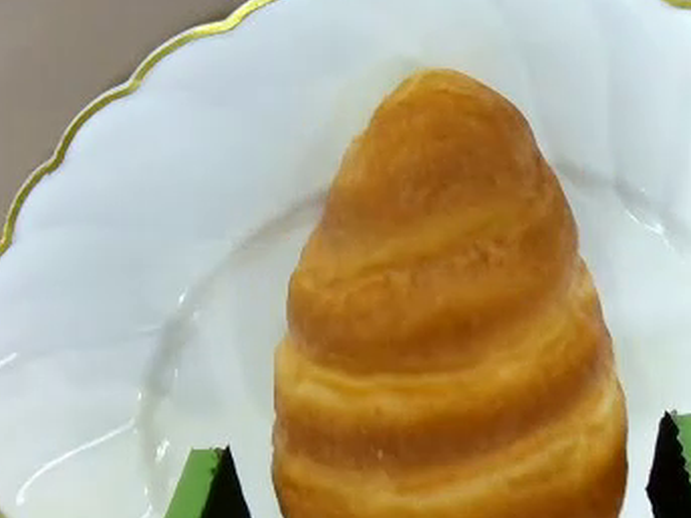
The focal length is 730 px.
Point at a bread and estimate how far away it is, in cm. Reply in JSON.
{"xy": [452, 470], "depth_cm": 11.4}
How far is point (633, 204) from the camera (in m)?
0.135
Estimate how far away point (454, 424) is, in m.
0.113
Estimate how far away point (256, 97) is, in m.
0.118
